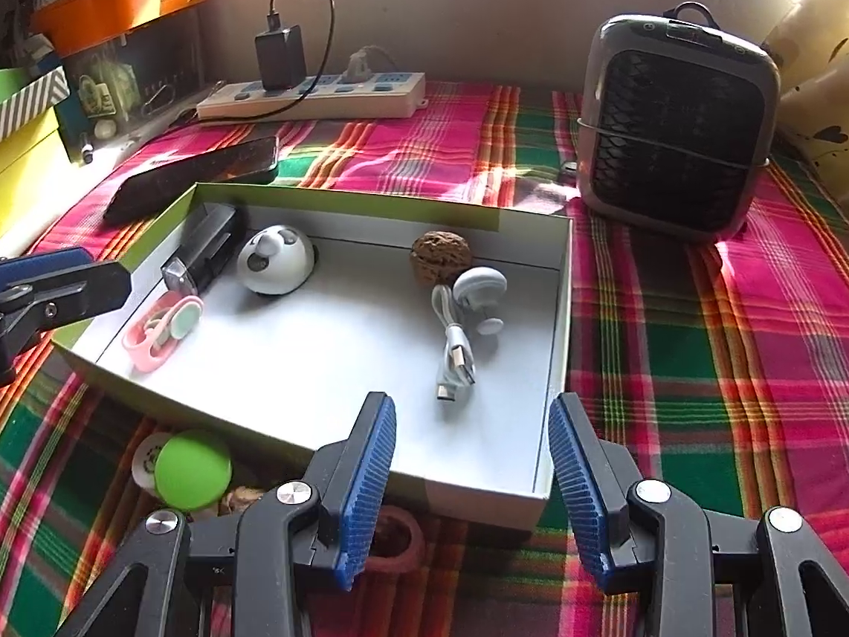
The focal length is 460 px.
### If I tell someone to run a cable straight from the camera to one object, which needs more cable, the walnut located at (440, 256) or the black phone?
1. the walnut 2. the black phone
2. the black phone

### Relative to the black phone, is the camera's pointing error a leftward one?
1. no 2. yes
1. no

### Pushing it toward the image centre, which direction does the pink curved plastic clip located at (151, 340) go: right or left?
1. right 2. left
1. right

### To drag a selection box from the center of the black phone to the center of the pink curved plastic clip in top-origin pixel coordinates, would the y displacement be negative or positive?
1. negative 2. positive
2. positive

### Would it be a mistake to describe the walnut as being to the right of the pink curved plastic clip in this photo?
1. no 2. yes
1. no

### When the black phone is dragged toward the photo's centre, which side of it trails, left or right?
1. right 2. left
2. left

